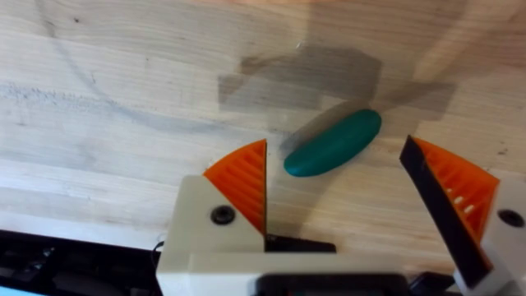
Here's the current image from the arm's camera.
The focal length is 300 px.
1. What is the true length of the vegetable, not its size in pixels? Report lengths in millimetres. Digits only.
86
2. Would you say the vegetable is wider than 20 millimetres? (Y/N)
Y
3. What's the camera's distance to the vegetable? Report lengths in millimetres. Digits only.
244
